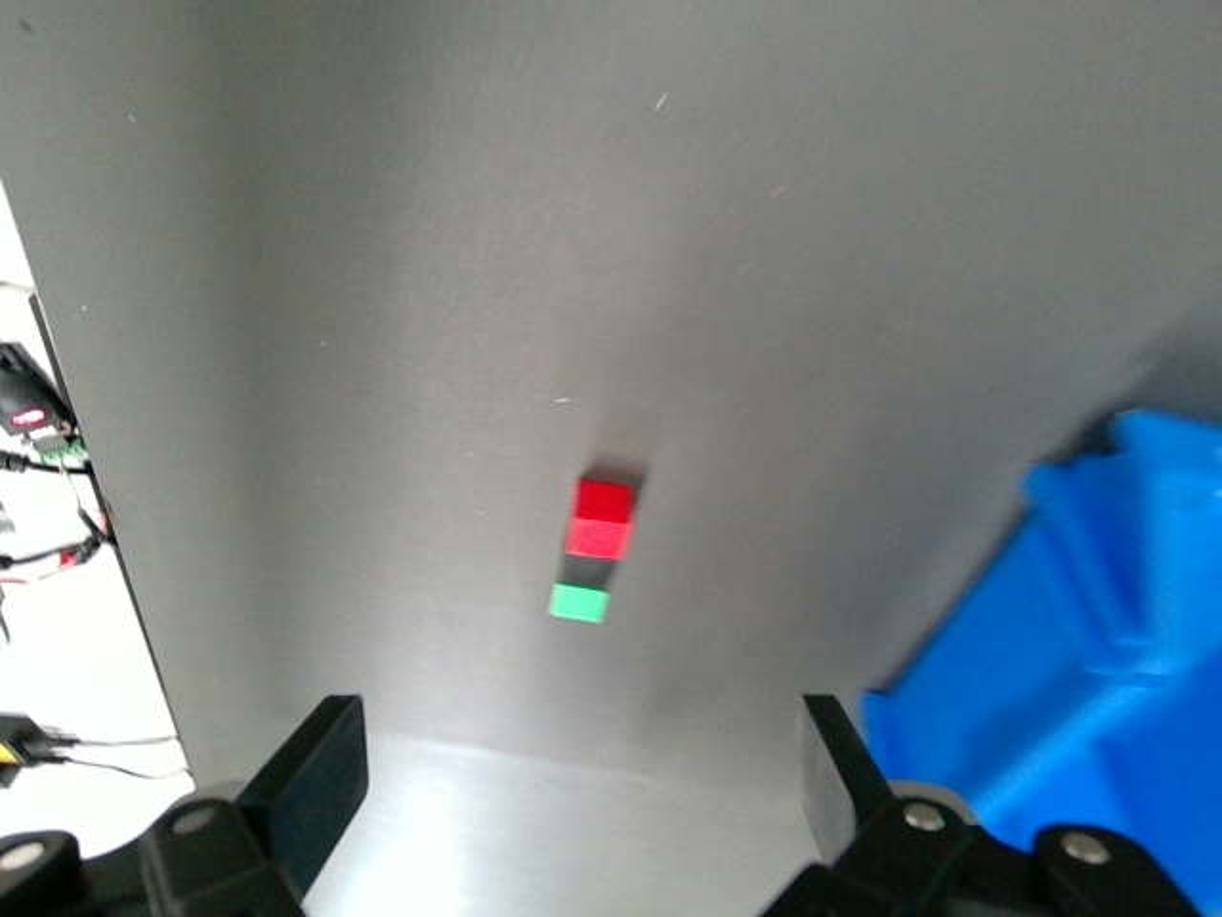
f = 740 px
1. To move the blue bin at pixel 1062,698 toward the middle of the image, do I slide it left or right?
left
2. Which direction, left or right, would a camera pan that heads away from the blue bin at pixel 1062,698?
left
